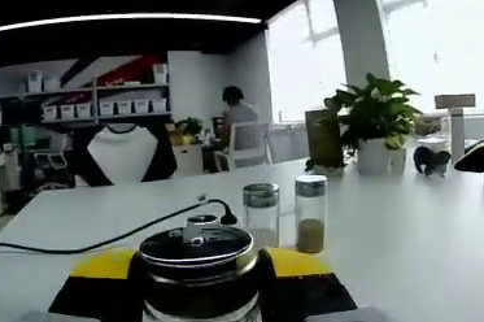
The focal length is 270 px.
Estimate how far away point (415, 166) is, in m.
0.752
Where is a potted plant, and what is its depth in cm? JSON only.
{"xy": [378, 114], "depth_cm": 80.9}
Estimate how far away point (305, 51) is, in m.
3.483
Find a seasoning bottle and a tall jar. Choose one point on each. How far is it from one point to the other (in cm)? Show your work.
Seasoning bottle: pixel (260, 195), depth ≈ 36.8 cm
Tall jar: pixel (201, 290), depth ≈ 7.8 cm
Difference across the image ≈ 8.9 cm
Depth difference = 36.8 - 7.8 = 29.0 cm
Straight-line distance = sqrt(difference across the image^2 + depth difference^2) = sqrt(8.9^2 + 29.0^2) = 30.3 cm
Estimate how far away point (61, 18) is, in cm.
319.4
